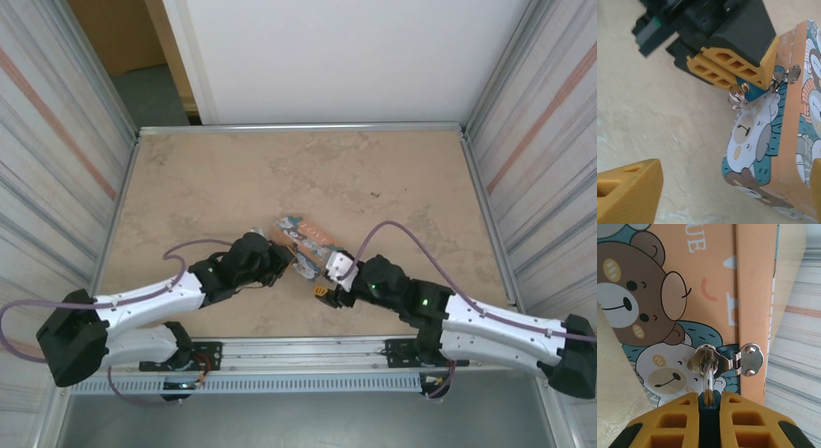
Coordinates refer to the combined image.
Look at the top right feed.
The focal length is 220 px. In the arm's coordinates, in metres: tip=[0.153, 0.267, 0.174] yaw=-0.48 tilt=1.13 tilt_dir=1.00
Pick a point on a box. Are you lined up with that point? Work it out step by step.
Box: pixel (807, 125)
Spot straight below the gripper: (706, 218)
Offset right in the image ≈ 0.058 m
Offset up in the image ≈ 0.044 m
Image right, in the arm's axes = (cos(yaw), sin(yaw)) = (cos(-0.48), sin(-0.48)) = (0.887, -0.462)
Image up, in the arm's axes = (-sin(yaw), cos(yaw)) = (0.462, 0.887)
Move = offset right × image right + offset up × image up = 0.058 × (0.887, -0.462) + 0.044 × (0.462, 0.887) = (0.072, 0.012) m
Goal = tip + move = (0.153, 0.267) + (0.072, 0.012) = (0.225, 0.279) m
Distance to move = √(0.072² + 0.012²) = 0.073 m
Lined up (within 0.02 m)? 0.073 ≥ 0.02, so no
